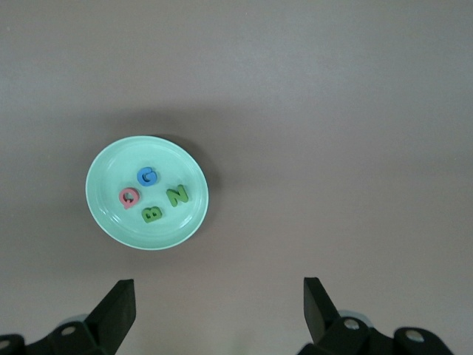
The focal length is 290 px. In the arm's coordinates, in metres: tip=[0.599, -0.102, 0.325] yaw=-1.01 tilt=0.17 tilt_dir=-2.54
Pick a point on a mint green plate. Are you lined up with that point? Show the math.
Mint green plate: at (115, 166)
Spot straight below the gripper: (228, 159)
Offset right in the picture ≈ -0.185 m
Offset up in the picture ≈ -0.008 m
Picture right, in the arm's axes = (cos(yaw), sin(yaw)) = (cos(-1.01), sin(-1.01)) = (0.532, -0.847)
Picture up, in the arm's axes = (-sin(yaw), cos(yaw)) = (0.847, 0.532)
Move = offset right × picture right + offset up × picture up = -0.185 × (0.532, -0.847) + (-0.008) × (0.847, 0.532) = (-0.105, 0.152) m
Target = tip + move = (0.599, -0.102) + (-0.105, 0.152) = (0.494, 0.050) m
Distance to move = √((-0.105)² + 0.152²) = 0.185 m
Lined up (within 0.02 m)? 0.185 ≥ 0.02, so no
